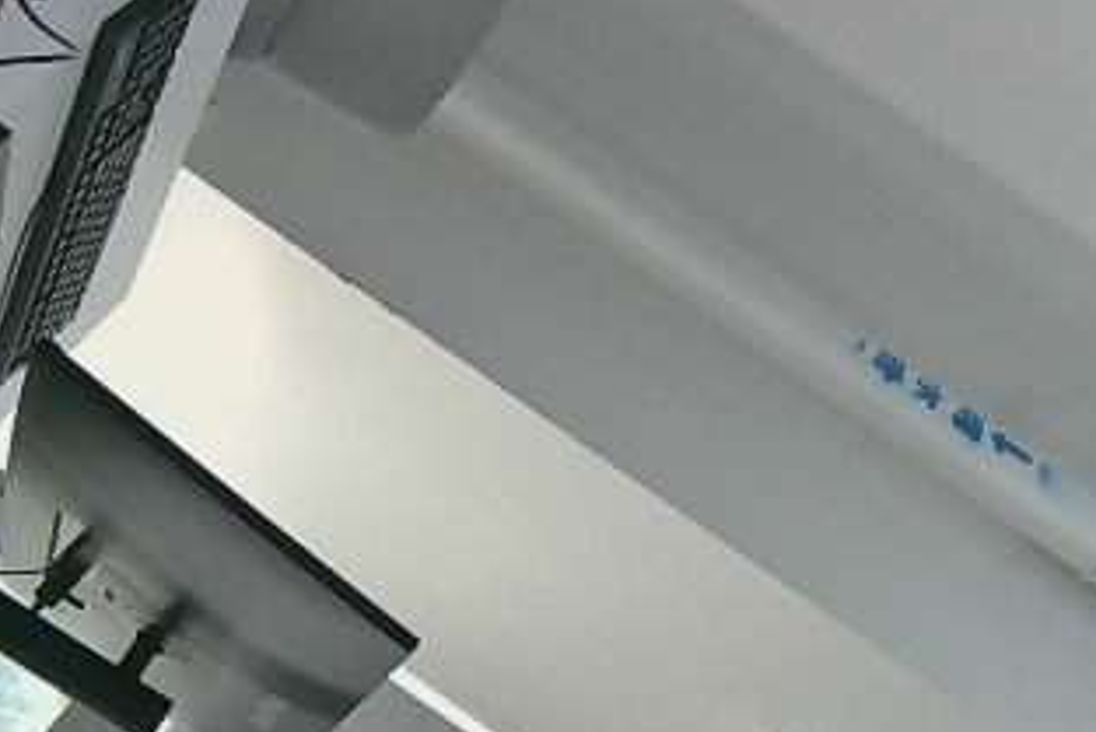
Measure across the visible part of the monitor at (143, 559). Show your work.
Real span ≈ 31.2 cm
Endpoints: (12, 453), (342, 719)
Apparent span = √((342 − 12)² + (719 − 453)²) = 424 px
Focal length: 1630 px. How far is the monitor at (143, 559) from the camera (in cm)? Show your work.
Depth = focal length × real span ÷ apparent span = 1630 × 31.2 ÷ 424 = 119.9 cm
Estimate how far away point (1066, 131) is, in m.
2.55
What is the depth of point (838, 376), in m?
2.55
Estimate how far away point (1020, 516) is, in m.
2.56
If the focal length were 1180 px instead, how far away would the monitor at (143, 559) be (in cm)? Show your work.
Depth = focal length × real span ÷ apparent span = 1180 × 31.2 ÷ 424 = 86.8 cm
